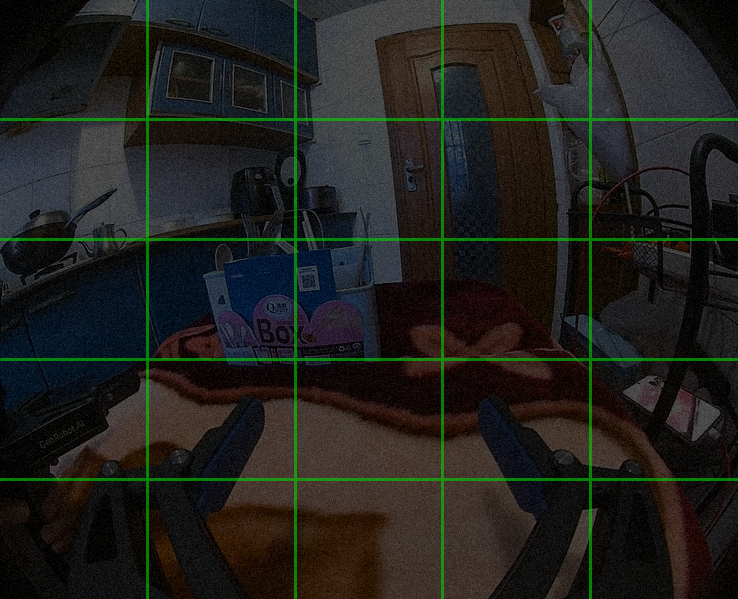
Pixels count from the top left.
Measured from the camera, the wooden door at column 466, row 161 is 1.217 meters away.
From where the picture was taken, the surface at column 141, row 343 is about 0.586 meters away.
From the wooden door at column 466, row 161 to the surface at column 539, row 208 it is 0.441 meters.
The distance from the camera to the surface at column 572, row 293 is 0.461 meters.
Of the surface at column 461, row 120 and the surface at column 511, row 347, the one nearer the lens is the surface at column 511, row 347.
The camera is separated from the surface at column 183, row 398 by 0.236 meters.
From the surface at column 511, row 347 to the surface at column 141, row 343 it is 0.840 meters.
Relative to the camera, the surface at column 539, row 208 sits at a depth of 1.150 meters.
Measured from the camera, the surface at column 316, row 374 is 0.266 meters away.
